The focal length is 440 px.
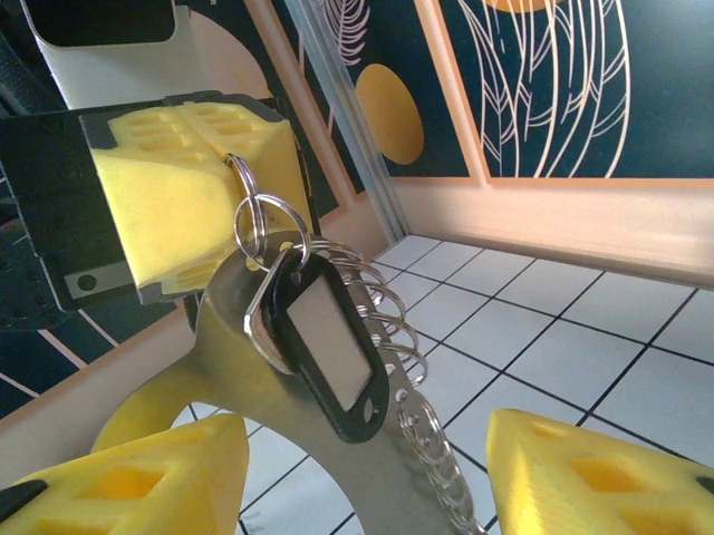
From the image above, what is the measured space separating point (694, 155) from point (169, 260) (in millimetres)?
499

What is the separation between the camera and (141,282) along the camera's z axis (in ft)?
0.350

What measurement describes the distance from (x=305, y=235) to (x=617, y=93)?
1.538ft

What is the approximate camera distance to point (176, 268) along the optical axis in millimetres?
103

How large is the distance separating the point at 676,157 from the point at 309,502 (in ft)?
1.640

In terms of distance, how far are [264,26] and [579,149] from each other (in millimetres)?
540

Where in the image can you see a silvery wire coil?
[418,379]

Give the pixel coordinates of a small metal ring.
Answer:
(254, 217)

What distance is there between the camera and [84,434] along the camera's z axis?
69.6cm

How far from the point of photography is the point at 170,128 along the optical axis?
120 millimetres

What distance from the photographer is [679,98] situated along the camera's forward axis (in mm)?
403

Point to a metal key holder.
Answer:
[223, 334]

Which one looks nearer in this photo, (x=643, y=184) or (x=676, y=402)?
(x=676, y=402)

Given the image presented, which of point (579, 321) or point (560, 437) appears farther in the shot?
point (579, 321)

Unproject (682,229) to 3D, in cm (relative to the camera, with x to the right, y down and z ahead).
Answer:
(34.8, -4.6, 46.7)

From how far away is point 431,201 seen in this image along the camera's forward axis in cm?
80.3

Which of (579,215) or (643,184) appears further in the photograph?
(579,215)

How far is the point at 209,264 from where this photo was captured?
0.349 feet

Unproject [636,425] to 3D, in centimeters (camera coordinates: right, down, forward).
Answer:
(23.3, 12.8, 36.4)

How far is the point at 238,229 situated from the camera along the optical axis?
0.316 ft

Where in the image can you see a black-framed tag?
[329, 344]
